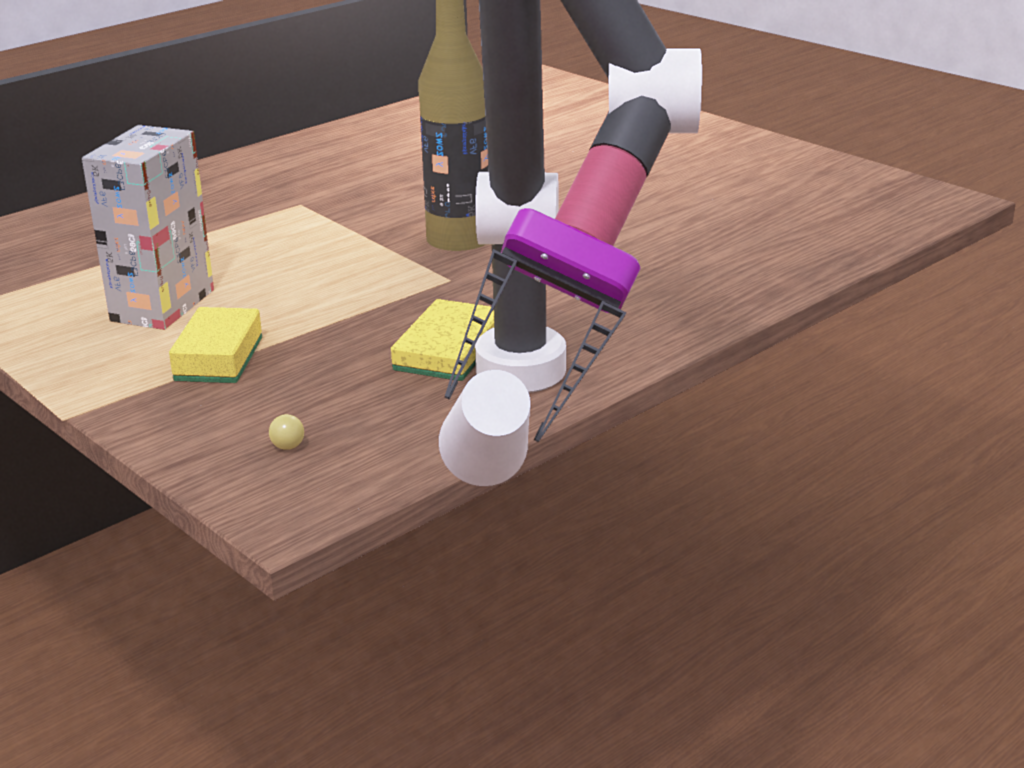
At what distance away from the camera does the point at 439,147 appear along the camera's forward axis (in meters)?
1.61

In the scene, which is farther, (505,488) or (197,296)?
(505,488)

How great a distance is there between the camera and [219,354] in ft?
4.54

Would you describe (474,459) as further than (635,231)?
No

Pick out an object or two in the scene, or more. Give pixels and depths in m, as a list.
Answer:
- box [149,225]: 1.443 m
- cup [487,429]: 1.005 m

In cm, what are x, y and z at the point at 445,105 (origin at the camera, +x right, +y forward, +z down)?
(-7.2, 158.2, -30.0)

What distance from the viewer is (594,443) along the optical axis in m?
2.46

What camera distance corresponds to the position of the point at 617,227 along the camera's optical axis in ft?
3.63

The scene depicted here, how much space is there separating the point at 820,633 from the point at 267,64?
114.1 cm

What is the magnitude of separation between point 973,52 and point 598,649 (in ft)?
9.12

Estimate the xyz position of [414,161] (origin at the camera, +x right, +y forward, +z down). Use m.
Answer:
(-0.127, 1.921, -0.291)

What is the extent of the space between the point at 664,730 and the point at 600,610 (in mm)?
255

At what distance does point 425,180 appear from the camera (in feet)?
5.40

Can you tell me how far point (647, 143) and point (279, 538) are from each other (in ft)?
1.39

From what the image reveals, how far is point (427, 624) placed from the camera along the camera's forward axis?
204.1cm

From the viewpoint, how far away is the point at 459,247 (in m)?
1.66

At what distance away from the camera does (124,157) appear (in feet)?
4.69

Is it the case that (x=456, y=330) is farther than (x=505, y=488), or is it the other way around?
(x=505, y=488)
